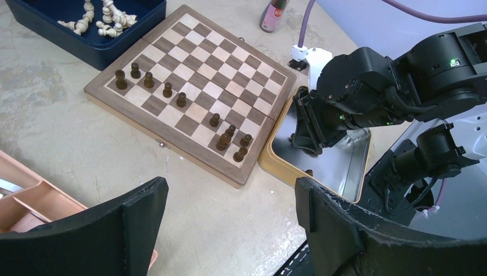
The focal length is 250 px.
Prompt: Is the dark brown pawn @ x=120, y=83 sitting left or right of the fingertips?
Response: left

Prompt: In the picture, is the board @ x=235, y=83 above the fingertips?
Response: yes

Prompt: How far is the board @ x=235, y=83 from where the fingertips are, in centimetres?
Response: 35.2 centimetres

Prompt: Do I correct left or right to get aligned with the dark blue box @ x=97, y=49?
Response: left

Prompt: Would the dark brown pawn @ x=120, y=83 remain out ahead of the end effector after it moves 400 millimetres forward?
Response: no

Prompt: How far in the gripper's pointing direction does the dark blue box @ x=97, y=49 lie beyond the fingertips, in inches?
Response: 10.8 inches

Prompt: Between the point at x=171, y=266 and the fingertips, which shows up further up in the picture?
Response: the fingertips

